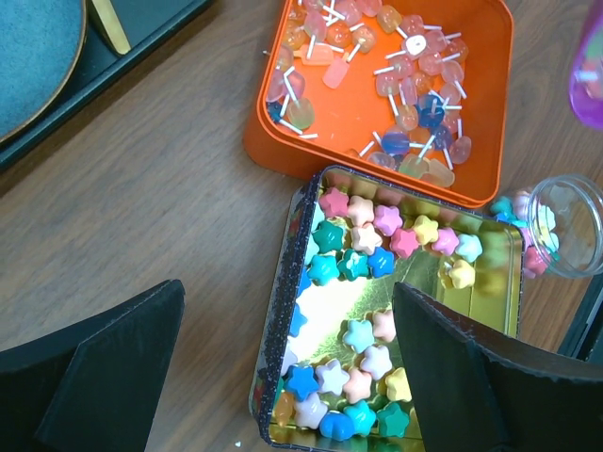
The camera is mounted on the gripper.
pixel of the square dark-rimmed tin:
x=280, y=311
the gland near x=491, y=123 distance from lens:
Gland not visible
